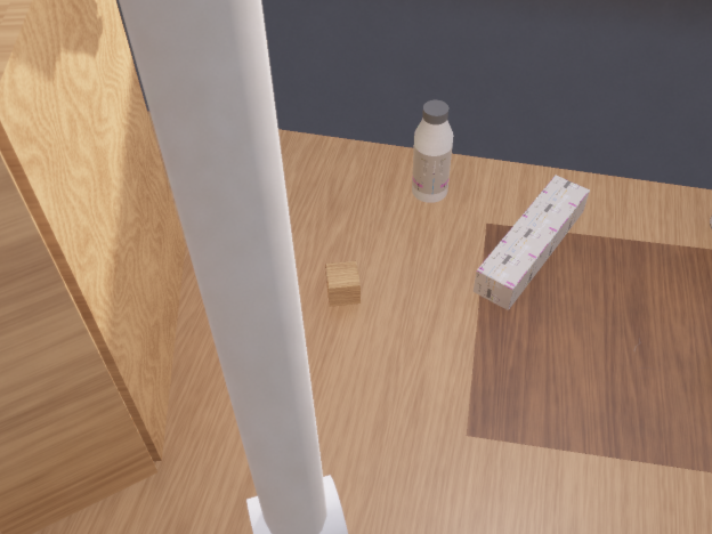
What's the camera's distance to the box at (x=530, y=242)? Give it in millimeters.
Around 884 millimeters.
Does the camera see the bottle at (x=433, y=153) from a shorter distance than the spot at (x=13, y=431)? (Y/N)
N.
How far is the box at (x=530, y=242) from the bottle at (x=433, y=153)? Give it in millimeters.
Around 158 millimeters.
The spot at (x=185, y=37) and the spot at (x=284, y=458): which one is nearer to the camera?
The spot at (x=185, y=37).
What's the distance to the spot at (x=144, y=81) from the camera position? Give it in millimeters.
Around 246 millimeters.
